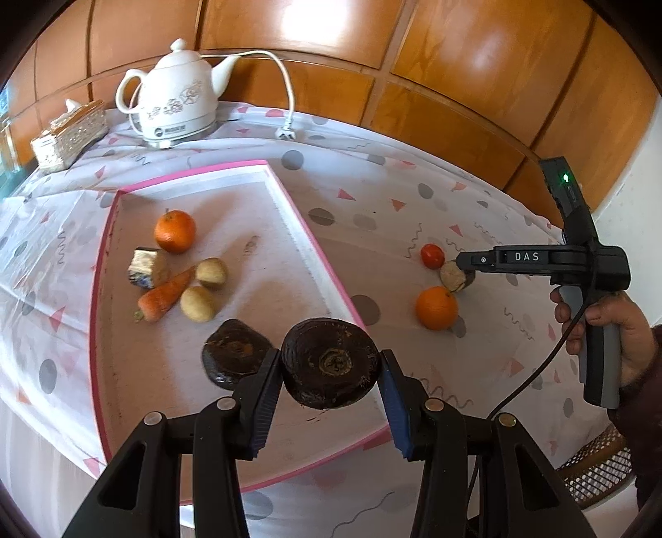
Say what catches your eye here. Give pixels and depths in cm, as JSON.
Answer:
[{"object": "dark round fruit", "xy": [330, 363], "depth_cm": 10.2}]

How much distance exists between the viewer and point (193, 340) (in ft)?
0.539

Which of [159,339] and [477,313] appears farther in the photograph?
[477,313]

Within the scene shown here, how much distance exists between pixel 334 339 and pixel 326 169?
299 mm

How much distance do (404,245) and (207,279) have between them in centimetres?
22.0

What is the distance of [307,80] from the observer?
1.206ft

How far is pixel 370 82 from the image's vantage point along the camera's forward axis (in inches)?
14.35

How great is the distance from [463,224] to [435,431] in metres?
0.400

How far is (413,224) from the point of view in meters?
0.327

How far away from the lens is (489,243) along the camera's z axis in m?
0.370

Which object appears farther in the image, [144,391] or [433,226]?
[433,226]

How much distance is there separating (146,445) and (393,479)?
0.163 meters

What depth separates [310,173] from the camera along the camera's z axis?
1.077 ft

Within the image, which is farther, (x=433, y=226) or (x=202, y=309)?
(x=433, y=226)

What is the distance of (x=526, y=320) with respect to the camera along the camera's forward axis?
28.2 centimetres

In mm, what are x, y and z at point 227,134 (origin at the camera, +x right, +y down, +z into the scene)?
(-179, -272, 364)

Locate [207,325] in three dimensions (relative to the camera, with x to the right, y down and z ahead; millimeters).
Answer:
(-91, 28, 174)

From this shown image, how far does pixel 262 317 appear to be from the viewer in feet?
0.621
